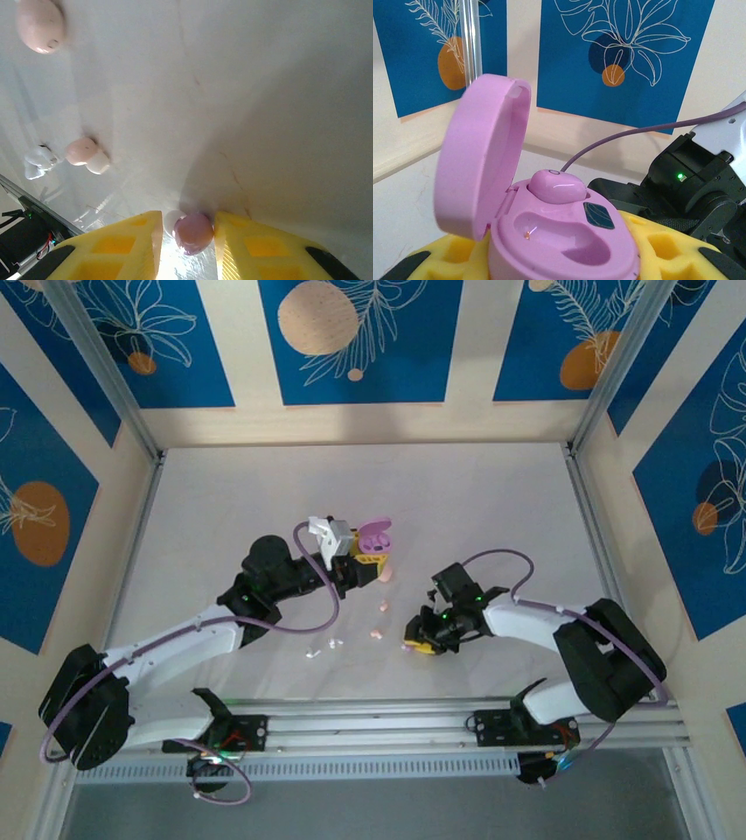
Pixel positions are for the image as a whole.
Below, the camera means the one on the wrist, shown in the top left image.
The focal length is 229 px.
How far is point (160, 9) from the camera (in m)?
0.062
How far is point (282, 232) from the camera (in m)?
0.072
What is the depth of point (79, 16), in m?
0.084
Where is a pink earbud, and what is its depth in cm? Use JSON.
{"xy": [82, 150], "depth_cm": 12.2}
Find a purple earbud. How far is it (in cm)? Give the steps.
Location: (194, 232)
Edge pixels: (175, 241), (212, 226)
Span in pixels = √((212 − 175)² + (241 − 226)²) = 40 px
True span ≈ 1.6 cm
Depth = focal length × true span / span in pixels = 229 × 1.6 / 40 = 9.2 cm
